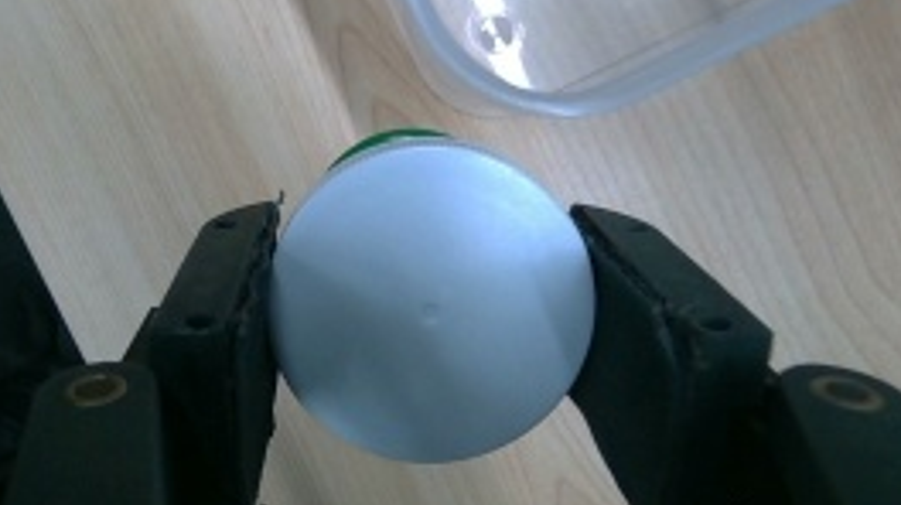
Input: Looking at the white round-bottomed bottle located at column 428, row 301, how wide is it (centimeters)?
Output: 3.9 centimeters
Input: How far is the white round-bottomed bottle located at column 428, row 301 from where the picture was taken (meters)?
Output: 0.087 meters
